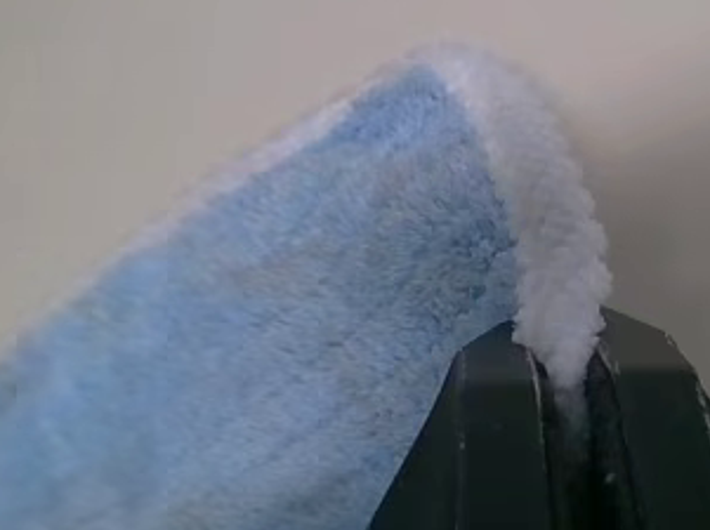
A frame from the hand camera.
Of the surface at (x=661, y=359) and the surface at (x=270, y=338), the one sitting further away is the surface at (x=270, y=338).
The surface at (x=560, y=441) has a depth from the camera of 2.9 in.
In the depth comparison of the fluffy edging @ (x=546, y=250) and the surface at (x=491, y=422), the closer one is the surface at (x=491, y=422).
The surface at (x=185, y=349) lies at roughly 4.9 in from the camera.
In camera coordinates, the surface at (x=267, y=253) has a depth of 4.7 in.
